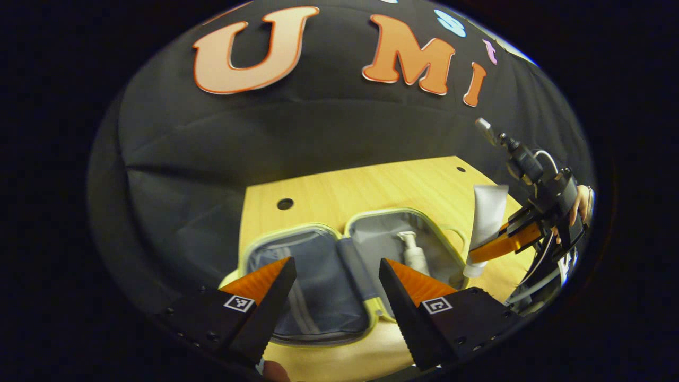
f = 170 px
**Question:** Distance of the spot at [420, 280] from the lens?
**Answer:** 3.8 inches.

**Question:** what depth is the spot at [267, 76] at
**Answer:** 11.4 inches.

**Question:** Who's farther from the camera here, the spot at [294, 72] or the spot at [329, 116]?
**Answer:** The spot at [329, 116].

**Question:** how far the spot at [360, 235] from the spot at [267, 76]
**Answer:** 18.7 inches.

